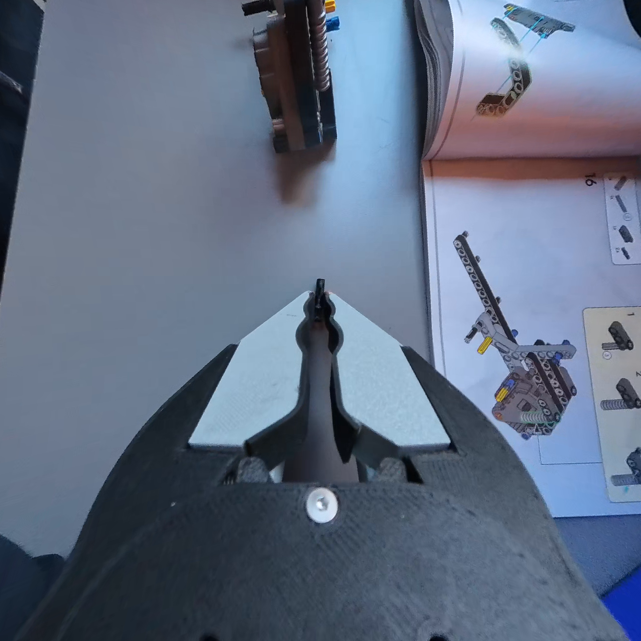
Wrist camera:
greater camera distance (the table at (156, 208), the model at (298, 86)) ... The table
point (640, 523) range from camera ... 139 millimeters
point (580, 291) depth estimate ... 150 millimeters
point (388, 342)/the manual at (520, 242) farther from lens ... The manual at (520, 242)
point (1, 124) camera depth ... 171 millimeters
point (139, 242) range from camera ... 160 millimeters
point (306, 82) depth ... 117 millimeters
